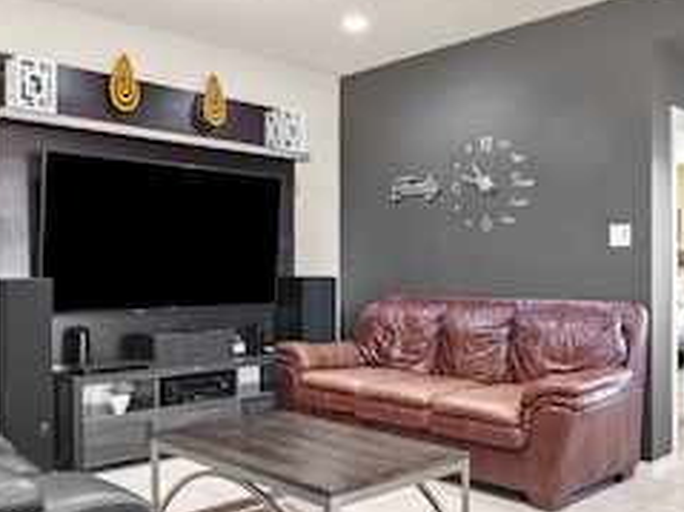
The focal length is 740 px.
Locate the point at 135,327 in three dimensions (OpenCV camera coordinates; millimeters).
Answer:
(-1322, 479, 4984)

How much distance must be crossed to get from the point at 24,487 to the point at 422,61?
4362 millimetres

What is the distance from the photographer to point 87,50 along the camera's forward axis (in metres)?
4.81

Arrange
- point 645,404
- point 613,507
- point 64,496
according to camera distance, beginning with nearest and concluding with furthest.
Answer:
point 64,496
point 613,507
point 645,404

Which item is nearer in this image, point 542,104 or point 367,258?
point 542,104

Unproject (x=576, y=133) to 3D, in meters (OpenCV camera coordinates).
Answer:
(1.48, -0.76, 4.51)

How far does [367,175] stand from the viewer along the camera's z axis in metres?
5.89

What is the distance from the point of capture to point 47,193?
4447 millimetres

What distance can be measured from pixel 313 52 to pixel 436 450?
11.7ft

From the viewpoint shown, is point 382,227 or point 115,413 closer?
point 115,413

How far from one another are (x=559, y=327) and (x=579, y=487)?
0.98 meters

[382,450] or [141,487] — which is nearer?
[382,450]

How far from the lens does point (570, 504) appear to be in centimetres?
358

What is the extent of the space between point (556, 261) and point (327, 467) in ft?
8.32

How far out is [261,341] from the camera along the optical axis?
552 centimetres

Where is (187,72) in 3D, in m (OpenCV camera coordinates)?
(-1.03, -1.26, 5.25)

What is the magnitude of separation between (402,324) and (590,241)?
55.0 inches

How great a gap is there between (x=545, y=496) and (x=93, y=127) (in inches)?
130

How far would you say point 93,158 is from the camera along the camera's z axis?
181 inches

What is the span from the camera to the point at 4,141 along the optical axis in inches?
176

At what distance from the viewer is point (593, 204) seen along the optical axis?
174 inches

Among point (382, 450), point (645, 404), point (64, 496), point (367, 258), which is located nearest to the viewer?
point (64, 496)

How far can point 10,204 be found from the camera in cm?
449
